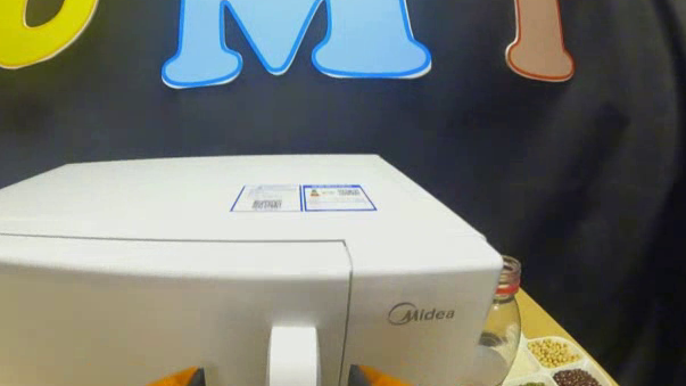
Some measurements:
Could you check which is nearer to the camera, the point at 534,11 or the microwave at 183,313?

The microwave at 183,313

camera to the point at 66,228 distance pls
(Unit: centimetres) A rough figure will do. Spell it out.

Fifteen centimetres

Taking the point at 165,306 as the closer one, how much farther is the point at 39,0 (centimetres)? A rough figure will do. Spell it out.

Twenty-six centimetres

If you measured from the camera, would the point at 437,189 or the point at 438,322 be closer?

The point at 438,322

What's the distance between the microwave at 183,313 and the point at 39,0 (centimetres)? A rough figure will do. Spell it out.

Sixty-seven centimetres

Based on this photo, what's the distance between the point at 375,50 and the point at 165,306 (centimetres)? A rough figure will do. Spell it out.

Forty-three centimetres

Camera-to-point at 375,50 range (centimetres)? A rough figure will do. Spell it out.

Forty-five centimetres

